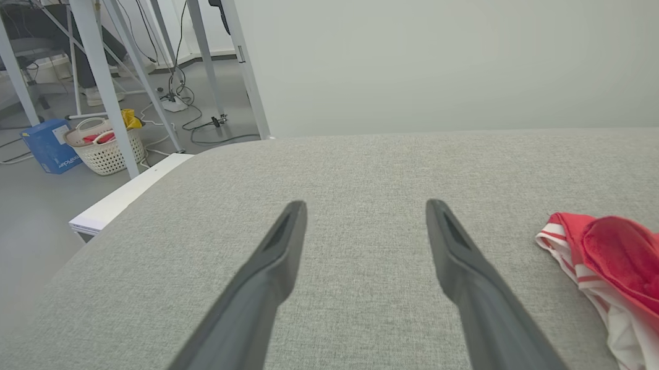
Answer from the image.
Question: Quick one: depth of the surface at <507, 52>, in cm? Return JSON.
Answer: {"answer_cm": 52.3}

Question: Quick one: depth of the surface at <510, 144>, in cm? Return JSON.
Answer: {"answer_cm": 35.8}

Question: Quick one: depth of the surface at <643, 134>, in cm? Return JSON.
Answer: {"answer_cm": 34.4}

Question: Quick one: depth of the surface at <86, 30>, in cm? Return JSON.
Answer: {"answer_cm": 85.6}

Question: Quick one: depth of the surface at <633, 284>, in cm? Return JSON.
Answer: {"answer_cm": 15.2}

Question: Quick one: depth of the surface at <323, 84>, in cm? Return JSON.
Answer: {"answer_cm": 65.6}

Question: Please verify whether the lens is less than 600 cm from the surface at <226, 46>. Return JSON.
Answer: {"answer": true}

